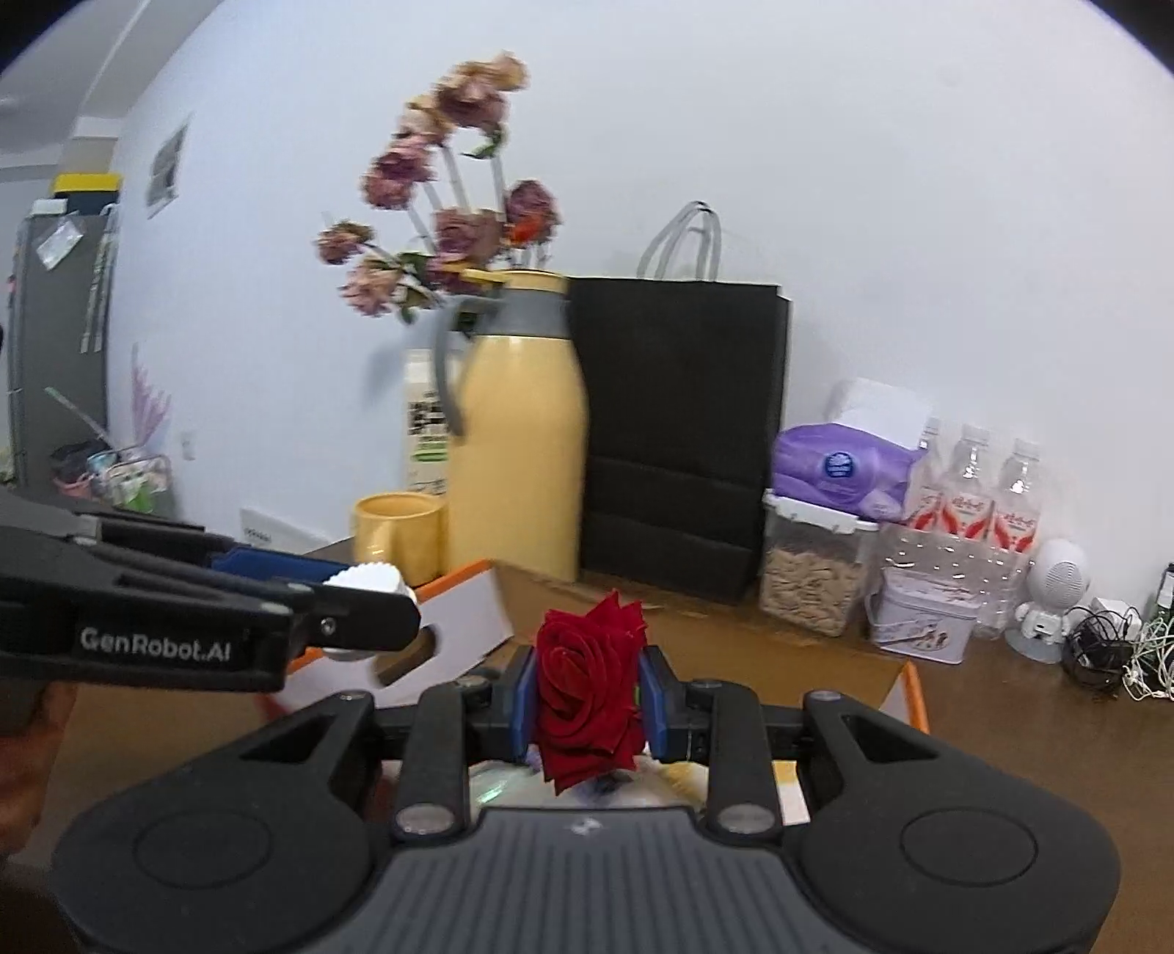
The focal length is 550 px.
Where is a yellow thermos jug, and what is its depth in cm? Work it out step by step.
Position in the image: (515, 412)
Edge pixels: (449, 431), (586, 420)
Size in pixels = √((586 - 449)² + (431 - 420)²) = 137 px
True size ≈ 12.9 cm
Depth = focal length · true size / size in pixels = 550 · 12.9 / 137 = 51.8 cm
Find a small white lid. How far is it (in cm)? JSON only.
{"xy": [789, 508], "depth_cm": 48.6}
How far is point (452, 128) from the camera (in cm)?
49.3
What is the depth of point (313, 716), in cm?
8.0
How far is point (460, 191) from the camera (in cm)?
71.1
